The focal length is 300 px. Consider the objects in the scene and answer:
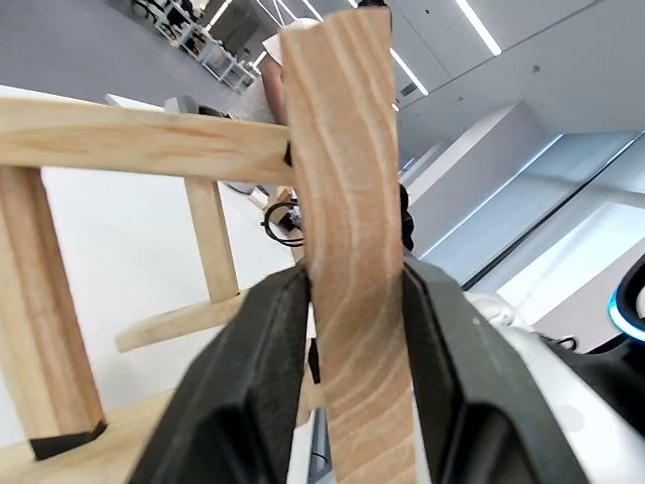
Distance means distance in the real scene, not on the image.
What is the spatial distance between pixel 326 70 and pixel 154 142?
2.73 inches

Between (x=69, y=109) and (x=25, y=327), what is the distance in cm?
8.4

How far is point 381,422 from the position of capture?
3.89 inches

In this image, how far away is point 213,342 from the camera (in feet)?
0.20

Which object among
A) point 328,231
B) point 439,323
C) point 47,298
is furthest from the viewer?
point 47,298

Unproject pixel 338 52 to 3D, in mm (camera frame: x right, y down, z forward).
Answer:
(1, -54, 80)

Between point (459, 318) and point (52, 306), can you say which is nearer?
point (459, 318)

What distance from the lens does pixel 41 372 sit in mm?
122

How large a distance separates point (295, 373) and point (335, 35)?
8.7 cm

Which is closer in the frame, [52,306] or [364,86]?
[364,86]

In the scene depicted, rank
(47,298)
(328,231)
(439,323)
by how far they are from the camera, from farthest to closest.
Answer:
1. (47,298)
2. (328,231)
3. (439,323)

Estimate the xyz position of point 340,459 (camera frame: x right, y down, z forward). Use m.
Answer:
(0.002, 0.067, 0.102)

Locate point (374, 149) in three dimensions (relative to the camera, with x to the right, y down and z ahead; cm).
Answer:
(1.1, -3.0, 8.4)

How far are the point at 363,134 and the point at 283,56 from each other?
2.9 centimetres

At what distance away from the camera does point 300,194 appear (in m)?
0.09

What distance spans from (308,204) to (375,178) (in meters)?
0.02

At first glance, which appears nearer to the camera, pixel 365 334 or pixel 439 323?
pixel 439 323

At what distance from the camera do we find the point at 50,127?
108mm

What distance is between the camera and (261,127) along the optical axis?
113mm

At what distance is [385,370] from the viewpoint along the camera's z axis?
0.09 meters

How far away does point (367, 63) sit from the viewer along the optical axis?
0.266 feet

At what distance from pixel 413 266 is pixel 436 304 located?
0.058ft

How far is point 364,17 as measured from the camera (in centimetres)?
7.9
